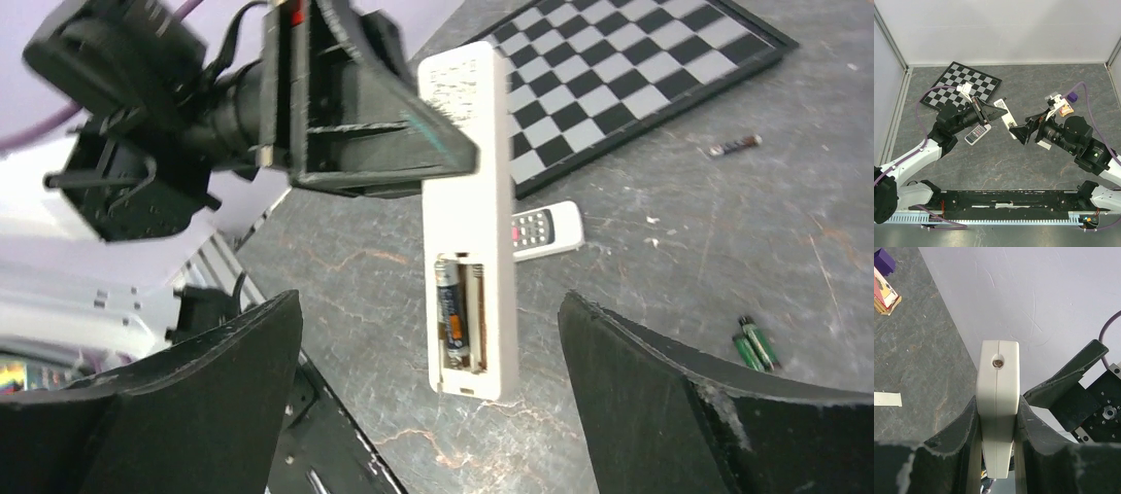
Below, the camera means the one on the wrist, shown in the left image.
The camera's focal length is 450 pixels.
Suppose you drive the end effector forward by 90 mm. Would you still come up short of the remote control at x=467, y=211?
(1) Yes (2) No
(2)
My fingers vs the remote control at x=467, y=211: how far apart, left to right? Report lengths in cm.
1.5 cm right
